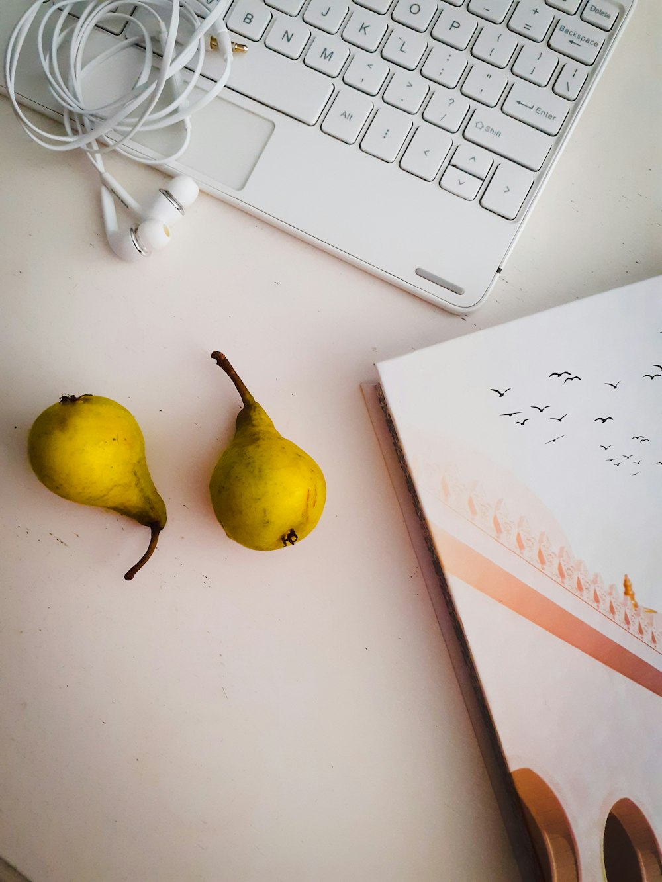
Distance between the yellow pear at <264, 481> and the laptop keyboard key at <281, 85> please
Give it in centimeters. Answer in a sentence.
Between the yellow pear at <264, 481> and the laptop keyboard key at <281, 85>, the distance is 15.8 centimeters.
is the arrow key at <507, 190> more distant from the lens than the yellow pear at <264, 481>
Yes
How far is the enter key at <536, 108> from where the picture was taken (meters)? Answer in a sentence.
Looking through the camera, the enter key at <536, 108> is about 0.310 meters away.
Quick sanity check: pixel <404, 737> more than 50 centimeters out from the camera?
No
